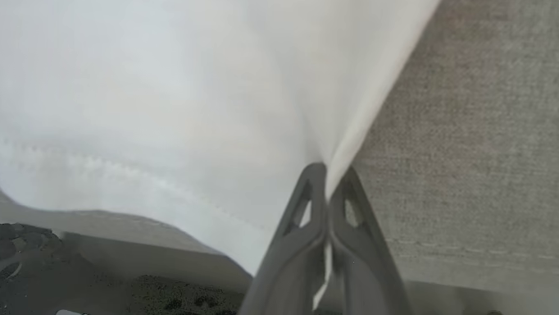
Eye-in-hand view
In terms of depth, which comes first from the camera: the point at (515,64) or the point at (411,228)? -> the point at (515,64)
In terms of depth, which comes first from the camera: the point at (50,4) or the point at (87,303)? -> the point at (50,4)
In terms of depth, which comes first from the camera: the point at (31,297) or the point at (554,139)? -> the point at (554,139)
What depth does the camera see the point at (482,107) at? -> roughly 8.5 cm
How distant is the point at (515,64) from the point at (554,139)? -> roughly 2.1 cm
